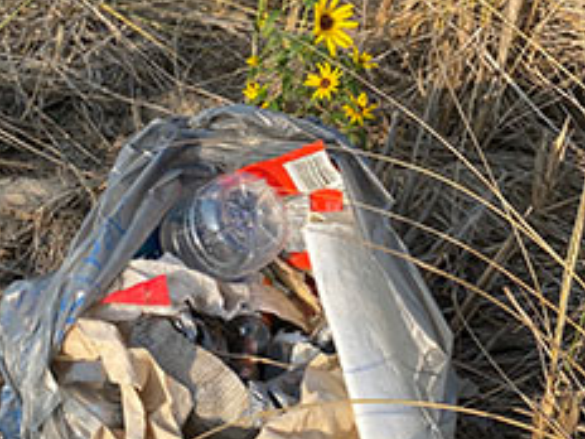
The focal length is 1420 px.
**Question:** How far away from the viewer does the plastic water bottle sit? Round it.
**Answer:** ~0.91 meters.

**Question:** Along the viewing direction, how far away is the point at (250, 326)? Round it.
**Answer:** ~0.89 meters.

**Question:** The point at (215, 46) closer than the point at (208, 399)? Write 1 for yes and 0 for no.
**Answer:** 0

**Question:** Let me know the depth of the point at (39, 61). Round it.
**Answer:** ~1.14 meters.

